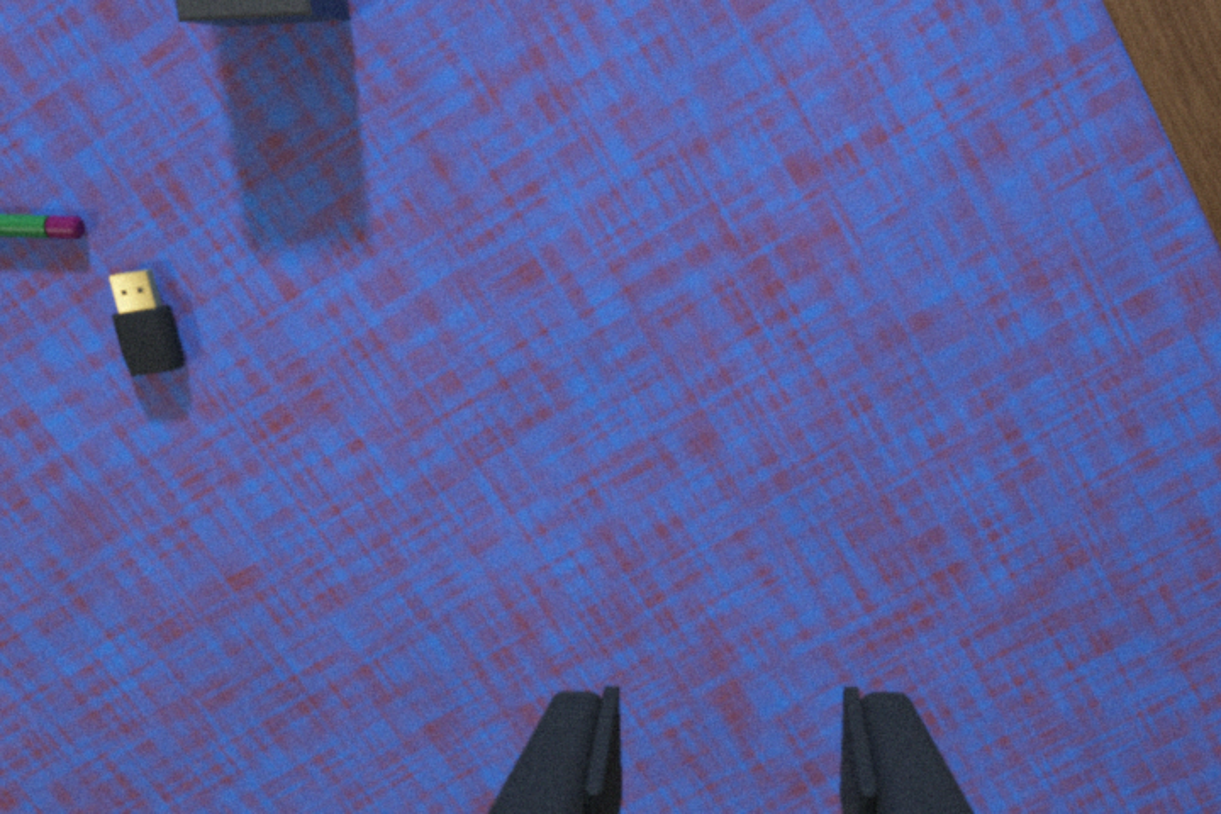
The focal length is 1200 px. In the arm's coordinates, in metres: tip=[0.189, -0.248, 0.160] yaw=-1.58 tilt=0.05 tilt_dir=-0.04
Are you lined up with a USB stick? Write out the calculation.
USB stick: at (144, 324)
Where the gripper would land: (730, 321)
Error right in the image ≈ -0.183 m
Error up in the image ≈ 0.001 m
Image right, in the arm's axes = (cos(yaw), sin(yaw)) = (cos(-1.58), sin(-1.58)) = (-0.009, -1.000)
Image up, in the arm's axes = (-sin(yaw), cos(yaw)) = (1.000, -0.009)
Move = error right × image right + error up × image up = -0.183 × (-0.009, -1.000) + 0.001 × (1.000, -0.009) = (0.003, 0.183) m
Target = tip + move = (0.189, -0.248) + (0.003, 0.183) = (0.192, -0.065) m
Length of the move = √(0.003² + 0.183²) = 0.183 m
Lined up (within 0.02 m)? 0.183 ≥ 0.02, so no
